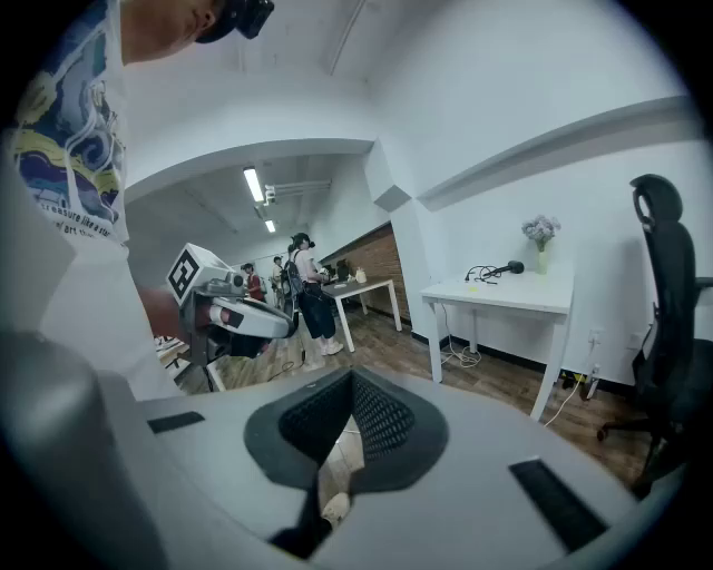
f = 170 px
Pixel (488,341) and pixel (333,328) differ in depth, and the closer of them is pixel (488,341).
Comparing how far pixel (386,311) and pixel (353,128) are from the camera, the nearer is pixel (353,128).
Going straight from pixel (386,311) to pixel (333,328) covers 120 cm.
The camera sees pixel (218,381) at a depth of 148 cm.
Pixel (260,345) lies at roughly 22 cm from the camera.
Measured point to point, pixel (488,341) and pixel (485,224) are 101 cm apart.
